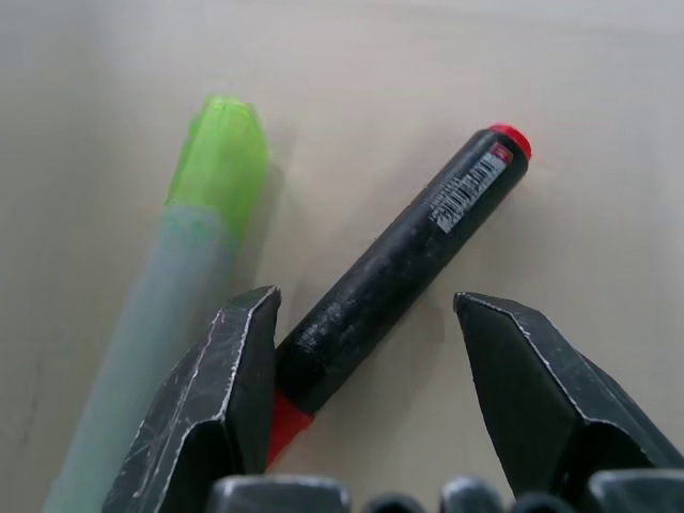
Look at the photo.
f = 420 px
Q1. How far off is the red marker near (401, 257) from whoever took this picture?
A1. 4.1 inches

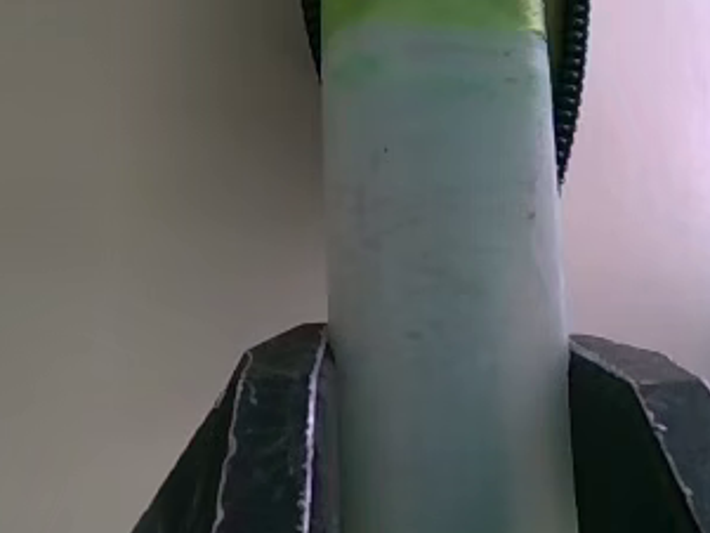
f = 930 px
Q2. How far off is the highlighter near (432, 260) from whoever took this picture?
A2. 3.6 inches

